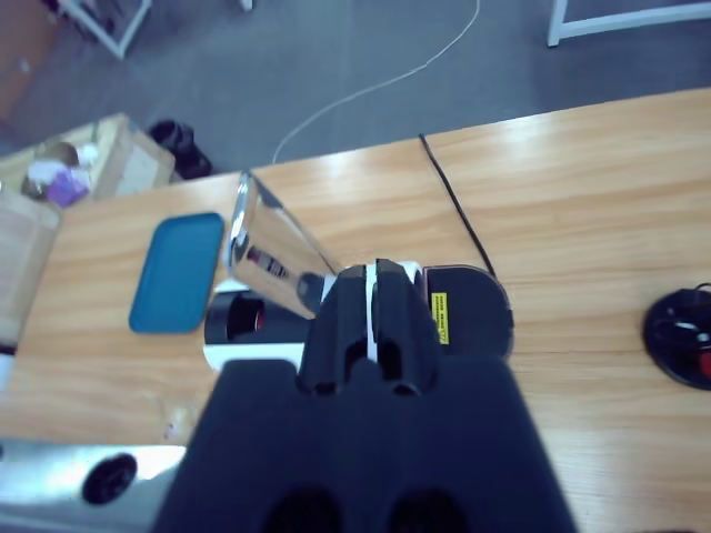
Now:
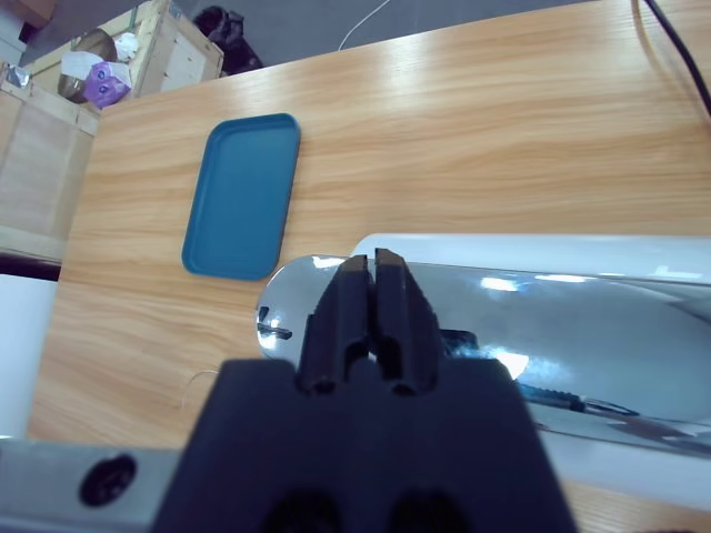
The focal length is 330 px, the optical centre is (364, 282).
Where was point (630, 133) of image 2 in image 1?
[420, 216]
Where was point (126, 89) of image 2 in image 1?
[85, 190]
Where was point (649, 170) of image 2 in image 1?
[431, 237]
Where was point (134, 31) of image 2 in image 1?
[96, 144]
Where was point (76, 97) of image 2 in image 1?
[39, 197]
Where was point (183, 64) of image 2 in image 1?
[138, 169]
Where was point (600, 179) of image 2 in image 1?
[405, 244]
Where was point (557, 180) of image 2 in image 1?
[382, 247]
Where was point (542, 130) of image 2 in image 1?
[373, 217]
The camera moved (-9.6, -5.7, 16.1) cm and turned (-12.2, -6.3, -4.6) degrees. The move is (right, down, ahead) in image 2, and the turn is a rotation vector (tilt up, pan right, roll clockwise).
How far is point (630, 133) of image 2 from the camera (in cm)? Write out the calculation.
In image 1: (420, 216)
Lens distortion: small
With the camera's turn undone = (420, 216) rotated by (12.2, 6.3, 4.6) degrees = (472, 142)
Parallax in x = 472 - 630 = -158 px
Pixels from centre = 472 - 364 = 108 px
Depth = (focal length × move right - pixels from centre × move ahead) / parallax = (330 × (-9.6) - 108 × 16.1) / (-158) = (-3168 - 1738.8) / (-158) = -4906.8 / (-158) = 31.1 cm
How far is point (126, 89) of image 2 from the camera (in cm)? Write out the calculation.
In image 1: (85, 190)
Lens distortion: small
With the camera's turn undone = (85, 190) rotated by (12.2, 6.3, 4.6) degrees = (132, 98)
Parallax in y = 98 - 89 = 9 px, too small to triangulate
Depth ≈ 94.0 cm
